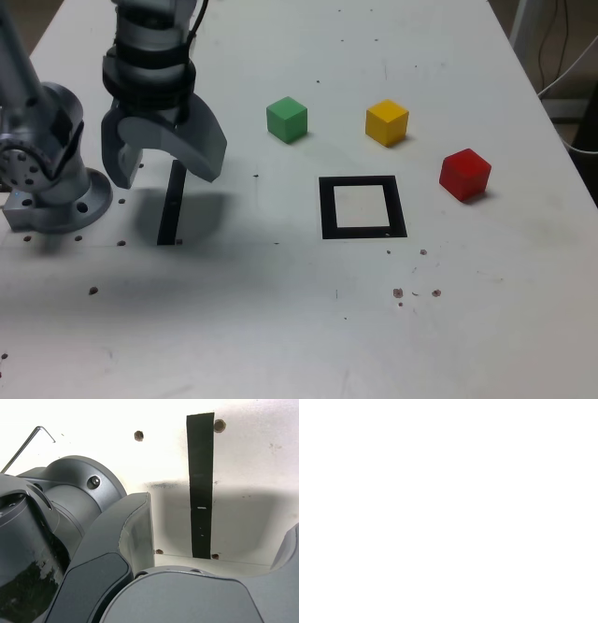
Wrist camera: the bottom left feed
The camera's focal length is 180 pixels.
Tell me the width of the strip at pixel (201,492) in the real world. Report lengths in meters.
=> 0.019m.
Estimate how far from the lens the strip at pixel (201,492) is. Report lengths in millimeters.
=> 167mm.
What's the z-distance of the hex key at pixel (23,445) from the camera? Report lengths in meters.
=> 0.194m.
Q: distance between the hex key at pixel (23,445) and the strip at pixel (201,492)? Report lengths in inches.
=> 7.5in.
